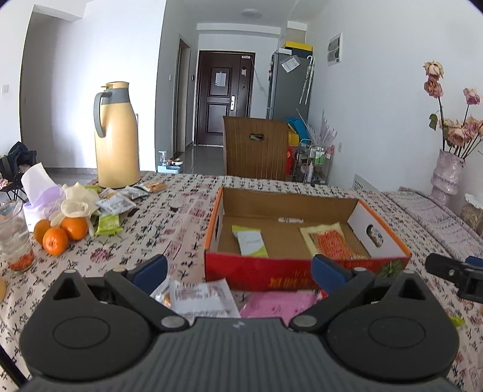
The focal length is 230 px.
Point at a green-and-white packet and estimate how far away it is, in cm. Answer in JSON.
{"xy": [250, 241], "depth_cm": 38.2}
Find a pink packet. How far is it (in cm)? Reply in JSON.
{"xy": [281, 305], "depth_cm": 24.8}
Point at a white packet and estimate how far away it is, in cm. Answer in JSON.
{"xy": [201, 297], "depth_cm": 24.6}
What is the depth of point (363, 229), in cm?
43.3
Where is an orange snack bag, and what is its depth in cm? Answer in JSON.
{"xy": [331, 243], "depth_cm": 39.9}
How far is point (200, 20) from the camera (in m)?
3.28
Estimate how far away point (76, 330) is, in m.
0.04
